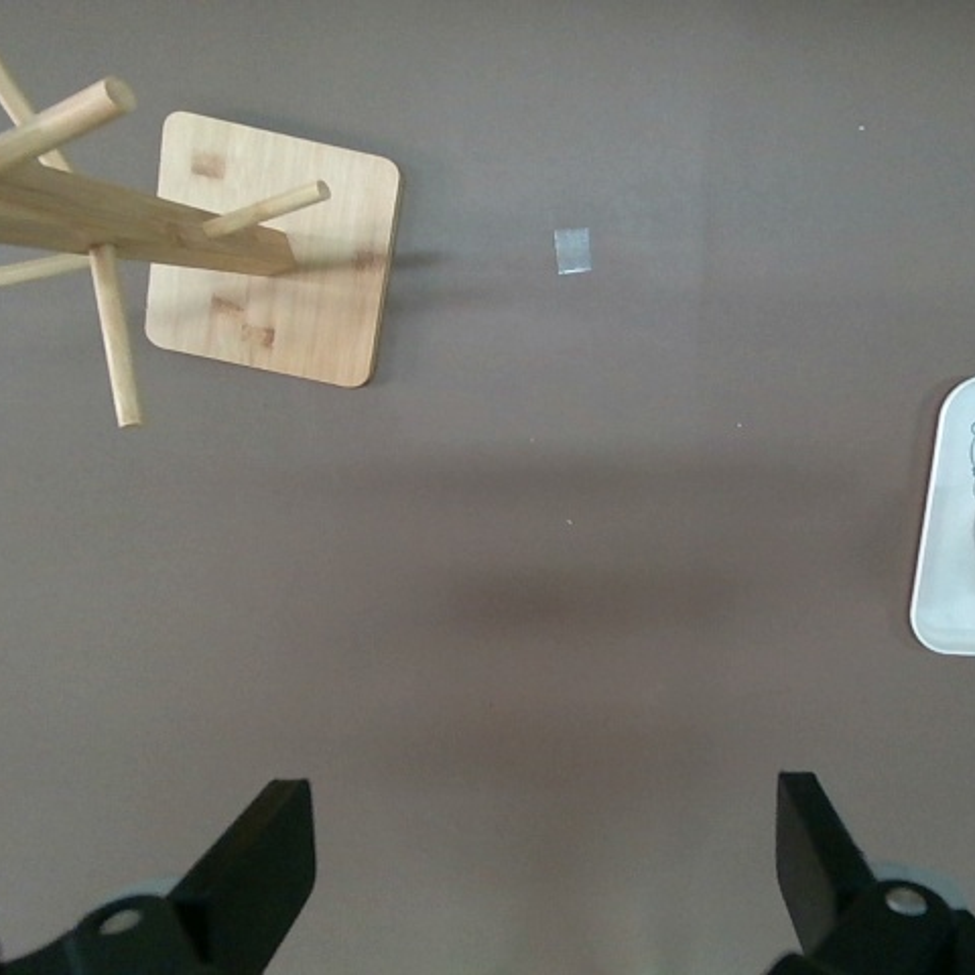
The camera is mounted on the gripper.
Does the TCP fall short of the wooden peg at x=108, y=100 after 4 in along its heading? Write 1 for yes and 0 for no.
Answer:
0
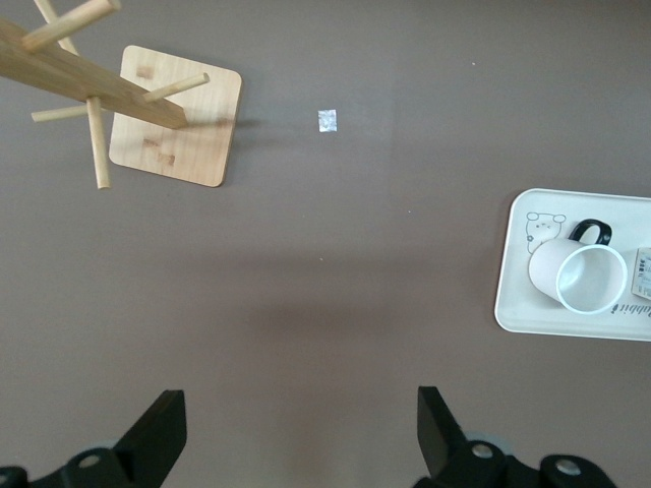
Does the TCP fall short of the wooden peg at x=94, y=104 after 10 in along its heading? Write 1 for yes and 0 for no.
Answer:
0
